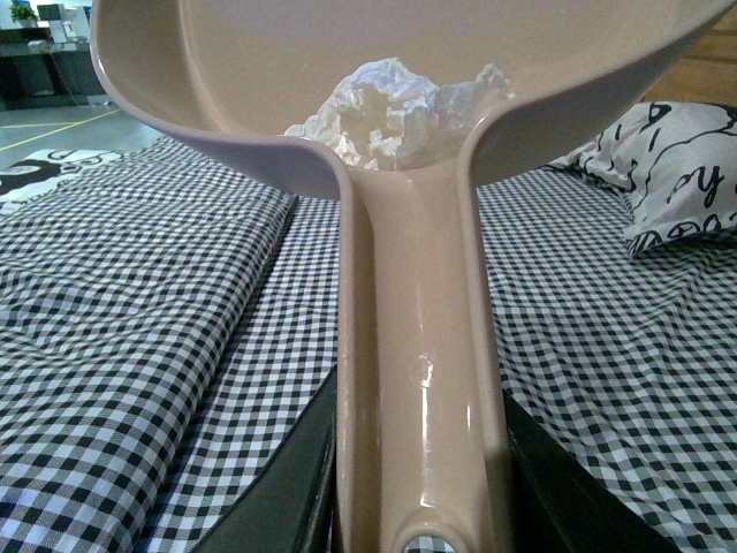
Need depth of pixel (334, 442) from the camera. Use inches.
3.0 in.
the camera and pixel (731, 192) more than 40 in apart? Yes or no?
No.
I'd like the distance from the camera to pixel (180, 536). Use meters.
0.391 m.
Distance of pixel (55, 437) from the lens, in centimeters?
37.9 cm.
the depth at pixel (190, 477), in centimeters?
44.3 cm.
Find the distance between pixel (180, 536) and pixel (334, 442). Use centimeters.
40.1 cm.
